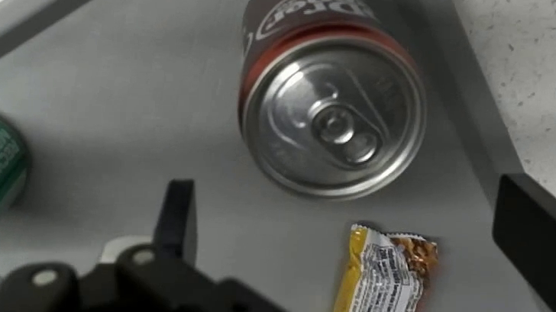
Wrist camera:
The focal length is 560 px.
Question: the surface at x=210, y=175 vs the surface at x=336, y=165, which is further away
Answer: The surface at x=210, y=175.

Question: Of the small wrapped packet at x=388, y=277 and the surface at x=67, y=49, which has the smaller depth?
Answer: The surface at x=67, y=49.

Question: Tell me if the surface at x=329, y=224 is farther away than the surface at x=196, y=87. Write 1 for yes and 0 for no.
Answer: 1

